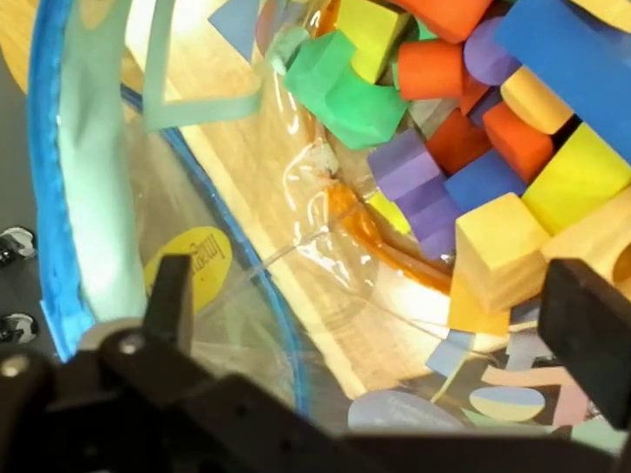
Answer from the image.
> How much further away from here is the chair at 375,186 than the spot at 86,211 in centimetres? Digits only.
Not in the image.
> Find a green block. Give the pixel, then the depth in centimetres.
346,92, 43.5 cm
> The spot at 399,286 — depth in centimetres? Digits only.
50.6
